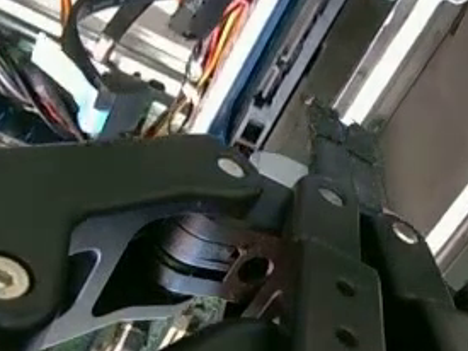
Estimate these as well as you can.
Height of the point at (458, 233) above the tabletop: 168 mm.
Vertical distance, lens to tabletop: 342 mm.
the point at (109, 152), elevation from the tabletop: 251 mm.
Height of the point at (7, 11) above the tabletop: 0 mm.
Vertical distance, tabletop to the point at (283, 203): 239 mm.
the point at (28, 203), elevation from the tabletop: 270 mm.
